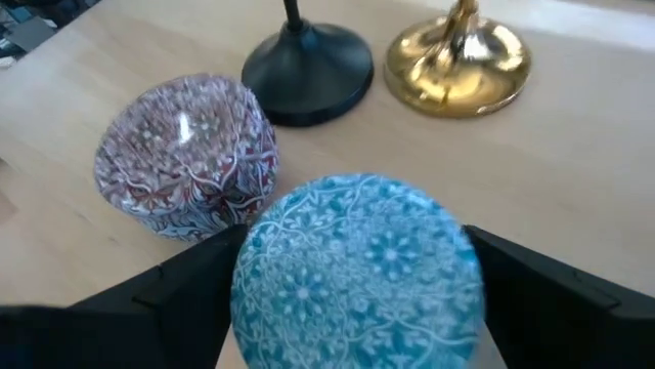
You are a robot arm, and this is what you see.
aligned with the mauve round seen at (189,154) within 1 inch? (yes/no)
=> no
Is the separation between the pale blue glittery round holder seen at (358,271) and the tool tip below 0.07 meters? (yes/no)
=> yes
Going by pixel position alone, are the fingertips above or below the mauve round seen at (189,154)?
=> below
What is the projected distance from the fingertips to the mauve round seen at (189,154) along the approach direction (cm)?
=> roughly 1.0 centimeters
